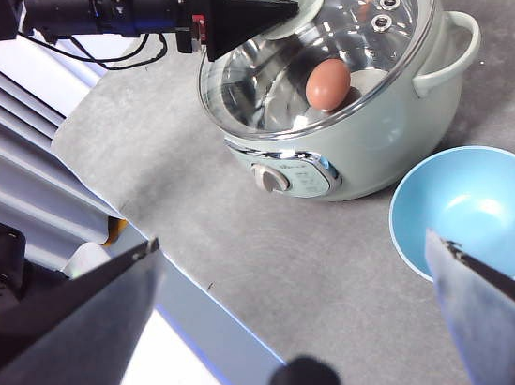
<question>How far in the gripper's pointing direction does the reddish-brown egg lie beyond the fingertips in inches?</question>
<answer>12.1 in along the approach axis.</answer>
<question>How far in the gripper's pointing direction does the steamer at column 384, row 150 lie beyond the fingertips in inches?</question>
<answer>8.8 in along the approach axis.</answer>
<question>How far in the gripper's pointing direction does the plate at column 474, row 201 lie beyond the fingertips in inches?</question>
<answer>8.5 in along the approach axis.</answer>
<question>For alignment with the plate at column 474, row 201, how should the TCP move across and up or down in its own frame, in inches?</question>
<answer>To center the plate at column 474, row 201 on the tool axis, the gripper moves 6.0 in to the right and 3.5 in down.</answer>
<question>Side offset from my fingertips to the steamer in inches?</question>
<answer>Maybe 2.9 in to the right.</answer>
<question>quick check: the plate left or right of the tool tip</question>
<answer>Hmm, right.</answer>
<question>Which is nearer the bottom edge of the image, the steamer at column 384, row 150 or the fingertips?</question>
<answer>The fingertips are nearer the bottom of the image than the steamer at column 384, row 150.</answer>
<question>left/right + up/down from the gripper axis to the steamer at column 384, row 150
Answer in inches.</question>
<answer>The gripper should go 2.9 in to the right and 1.7 in down.</answer>
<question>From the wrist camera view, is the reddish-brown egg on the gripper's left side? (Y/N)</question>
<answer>N.</answer>
